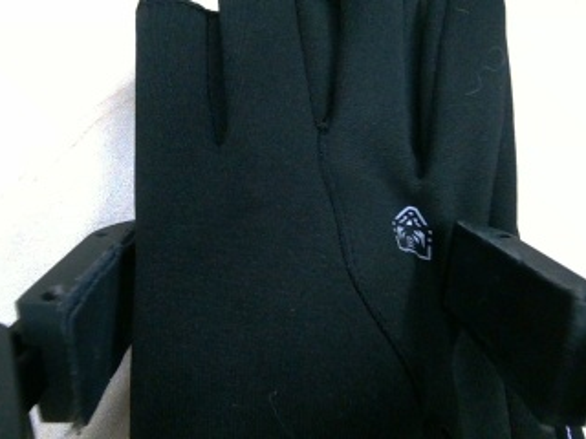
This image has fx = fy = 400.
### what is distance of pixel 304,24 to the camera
Looks like 10.4 centimeters.

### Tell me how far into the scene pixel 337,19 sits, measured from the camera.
Depth: 11.0 centimeters.

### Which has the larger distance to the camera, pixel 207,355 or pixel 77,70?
Pixel 77,70 is more distant.

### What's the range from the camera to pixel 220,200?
It's roughly 8.9 centimeters from the lens.

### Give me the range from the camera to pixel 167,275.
Depth: 8.2 centimeters.

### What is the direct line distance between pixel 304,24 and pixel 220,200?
Close to 5.3 centimeters.

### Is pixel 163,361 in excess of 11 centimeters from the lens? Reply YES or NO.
NO

